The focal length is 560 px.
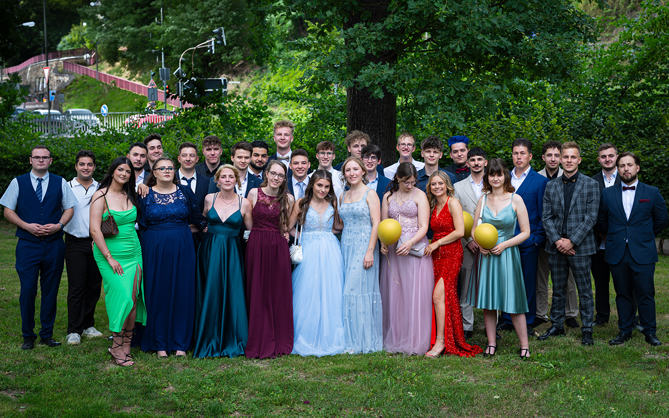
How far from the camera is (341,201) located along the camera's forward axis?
641 centimetres

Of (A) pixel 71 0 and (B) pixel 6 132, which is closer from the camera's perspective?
(B) pixel 6 132

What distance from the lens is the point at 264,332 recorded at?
19.9 feet

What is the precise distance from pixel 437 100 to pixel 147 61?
53112mm

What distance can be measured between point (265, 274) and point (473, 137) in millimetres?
7717

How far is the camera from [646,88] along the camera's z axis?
13453 millimetres

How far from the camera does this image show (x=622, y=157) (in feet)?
21.1

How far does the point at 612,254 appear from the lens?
6.42 metres

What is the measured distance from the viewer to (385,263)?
6.45 metres

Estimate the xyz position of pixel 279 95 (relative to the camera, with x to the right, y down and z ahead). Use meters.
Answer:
(-1.56, -3.22, 15.97)

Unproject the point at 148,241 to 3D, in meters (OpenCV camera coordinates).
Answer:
(-1.99, 0.34, 6.03)

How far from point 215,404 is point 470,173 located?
4184mm

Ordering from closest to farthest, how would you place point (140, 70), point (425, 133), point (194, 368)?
1. point (194, 368)
2. point (425, 133)
3. point (140, 70)

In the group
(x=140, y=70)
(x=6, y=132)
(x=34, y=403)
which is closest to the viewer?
(x=34, y=403)

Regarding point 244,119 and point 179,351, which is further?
point 244,119

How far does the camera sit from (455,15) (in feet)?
25.3

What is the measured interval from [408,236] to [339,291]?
972 mm

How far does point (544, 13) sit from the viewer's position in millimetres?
8367

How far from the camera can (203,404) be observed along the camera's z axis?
15.3ft

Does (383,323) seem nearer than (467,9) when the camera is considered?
Yes

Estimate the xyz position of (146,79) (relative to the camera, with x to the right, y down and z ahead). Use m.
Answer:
(-19.10, -13.15, 57.28)

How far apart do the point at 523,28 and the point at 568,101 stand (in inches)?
294

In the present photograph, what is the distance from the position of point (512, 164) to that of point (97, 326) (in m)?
8.39
